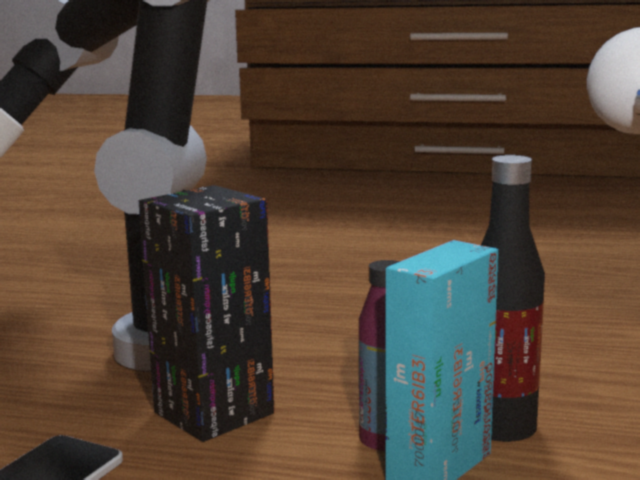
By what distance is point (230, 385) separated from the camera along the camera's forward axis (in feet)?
2.532

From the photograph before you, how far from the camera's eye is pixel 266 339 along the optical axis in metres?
0.789

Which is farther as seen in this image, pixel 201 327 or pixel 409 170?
pixel 409 170

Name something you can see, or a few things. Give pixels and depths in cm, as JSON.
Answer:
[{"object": "bottle", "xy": [515, 302], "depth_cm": 72.3}]

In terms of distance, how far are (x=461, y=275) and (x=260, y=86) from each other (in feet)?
3.708

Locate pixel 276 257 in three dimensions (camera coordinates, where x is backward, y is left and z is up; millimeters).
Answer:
(-1267, 60, -24)

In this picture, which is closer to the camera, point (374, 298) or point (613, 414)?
point (374, 298)

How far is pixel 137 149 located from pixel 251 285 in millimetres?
183

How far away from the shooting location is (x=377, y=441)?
29.34 inches

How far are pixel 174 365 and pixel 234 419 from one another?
6.9 cm

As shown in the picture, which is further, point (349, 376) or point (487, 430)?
point (349, 376)

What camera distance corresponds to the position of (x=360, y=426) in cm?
75.8

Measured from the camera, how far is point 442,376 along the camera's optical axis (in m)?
0.658

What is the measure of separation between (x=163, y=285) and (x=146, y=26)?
241 millimetres

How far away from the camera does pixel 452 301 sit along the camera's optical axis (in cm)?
65.1

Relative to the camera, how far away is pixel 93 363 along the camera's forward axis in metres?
0.927

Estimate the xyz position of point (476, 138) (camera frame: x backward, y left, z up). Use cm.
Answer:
(-172.9, -29.5, 19.2)

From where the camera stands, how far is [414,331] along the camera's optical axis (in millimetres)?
647
